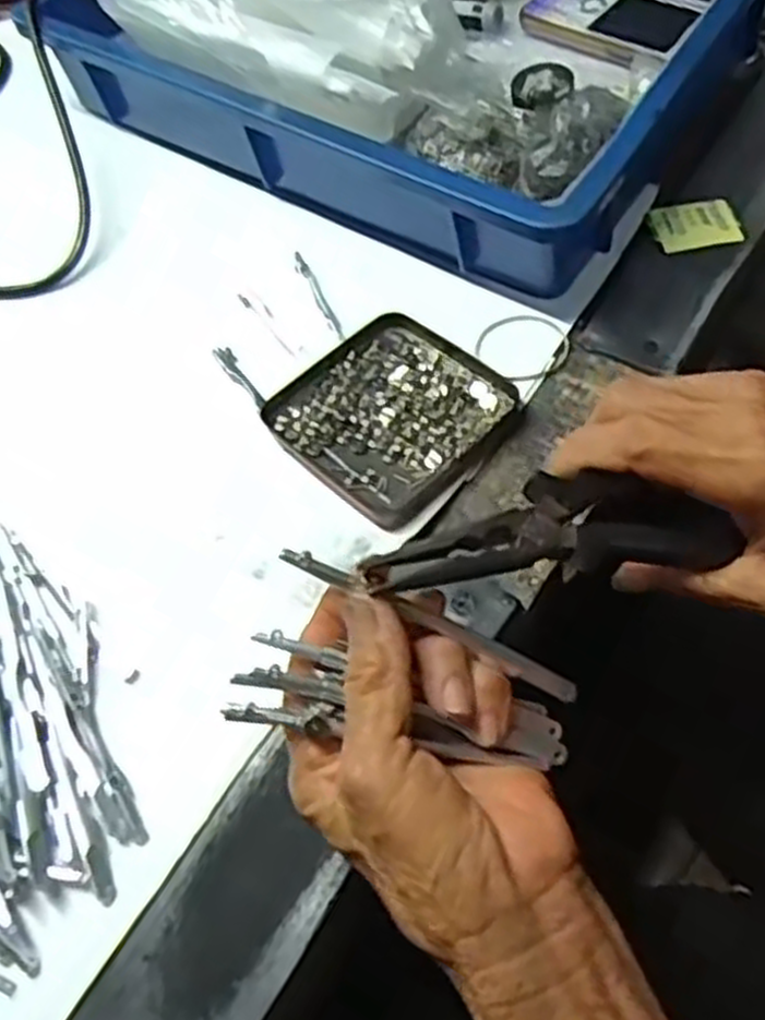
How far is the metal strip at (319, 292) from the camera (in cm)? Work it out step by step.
Edge pixels: (294, 253), (343, 339)
True size: about 5.5 cm
Size in pixels = sqrt((343 - 294)^2 + (339 - 253)^2) = 99 px
Focal length: about 880 px
Depth = focal length * true size / size in pixels = 880 * 5.5 / 99 = 48.9 cm
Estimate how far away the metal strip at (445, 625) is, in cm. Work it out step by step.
Edge pixels: (286, 550), (575, 694)
True size: about 10.2 cm
Size in pixels = sqrt((575 - 286)^2 + (694 - 550)^2) = 323 px
Depth = focal length * true size / size in pixels = 880 * 10.2 / 323 = 27.8 cm
